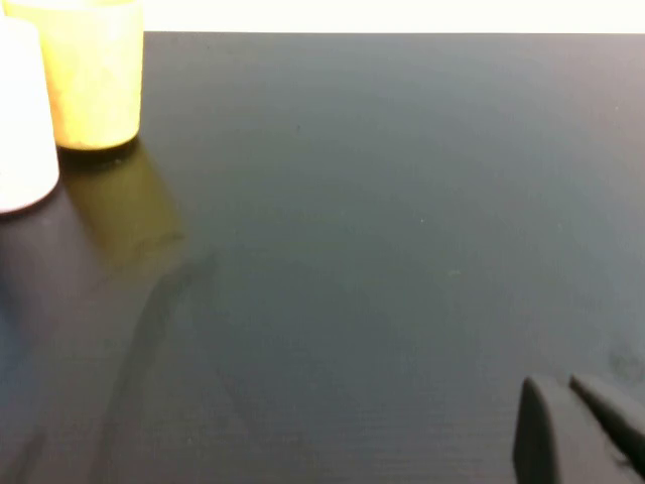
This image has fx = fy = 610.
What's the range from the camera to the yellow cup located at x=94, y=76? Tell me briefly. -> The estimated depth of the yellow cup located at x=94, y=76 from the camera is 0.303 m.
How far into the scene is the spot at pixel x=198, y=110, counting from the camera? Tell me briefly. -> The range from the camera to the spot at pixel x=198, y=110 is 0.384 m.
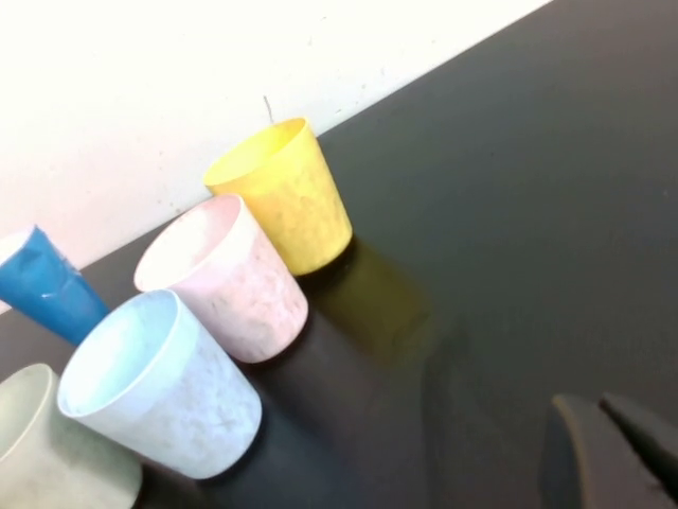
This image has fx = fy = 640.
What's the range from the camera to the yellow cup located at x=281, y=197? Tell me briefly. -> The estimated depth of the yellow cup located at x=281, y=197 from the camera is 0.359 m.
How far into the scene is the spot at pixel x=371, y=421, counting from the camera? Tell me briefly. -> The range from the camera to the spot at pixel x=371, y=421 is 0.287 m.
